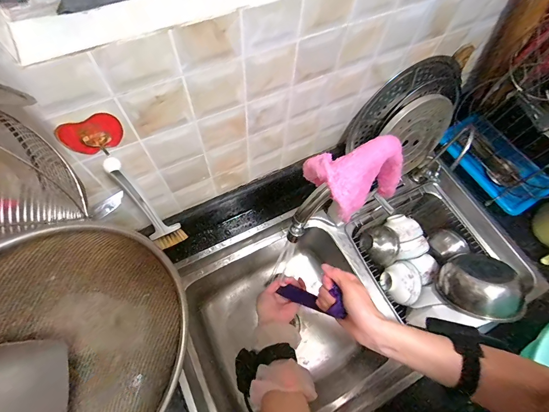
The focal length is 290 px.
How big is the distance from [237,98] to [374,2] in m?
0.211

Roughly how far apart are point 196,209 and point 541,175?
828 millimetres

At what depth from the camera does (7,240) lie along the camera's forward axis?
149mm

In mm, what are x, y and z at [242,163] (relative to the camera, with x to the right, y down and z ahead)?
(-58, -80, 539)

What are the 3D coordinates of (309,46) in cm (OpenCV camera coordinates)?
(4.5, -20.4, 37.1)

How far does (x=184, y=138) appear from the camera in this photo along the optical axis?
40.6cm

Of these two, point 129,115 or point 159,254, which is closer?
point 159,254

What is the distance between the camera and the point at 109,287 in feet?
0.742

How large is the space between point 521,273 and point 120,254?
0.830m

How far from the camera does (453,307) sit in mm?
631

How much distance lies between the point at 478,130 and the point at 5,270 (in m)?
0.929

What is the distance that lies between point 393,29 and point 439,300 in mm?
564

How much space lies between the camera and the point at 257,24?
12.24 inches

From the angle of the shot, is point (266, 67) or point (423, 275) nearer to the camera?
point (266, 67)

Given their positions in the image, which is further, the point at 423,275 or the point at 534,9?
the point at 423,275

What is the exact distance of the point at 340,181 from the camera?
1.173 feet

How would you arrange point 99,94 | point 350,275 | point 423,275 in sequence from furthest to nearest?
point 423,275
point 350,275
point 99,94

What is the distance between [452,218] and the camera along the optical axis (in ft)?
2.500

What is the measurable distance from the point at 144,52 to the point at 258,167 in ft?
1.048

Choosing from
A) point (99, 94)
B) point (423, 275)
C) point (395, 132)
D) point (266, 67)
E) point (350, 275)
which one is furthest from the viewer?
point (423, 275)

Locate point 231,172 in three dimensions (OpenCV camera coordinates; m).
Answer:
(-0.081, -0.063, 0.549)

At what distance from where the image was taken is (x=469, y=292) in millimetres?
619

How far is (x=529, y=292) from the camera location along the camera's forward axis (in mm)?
659
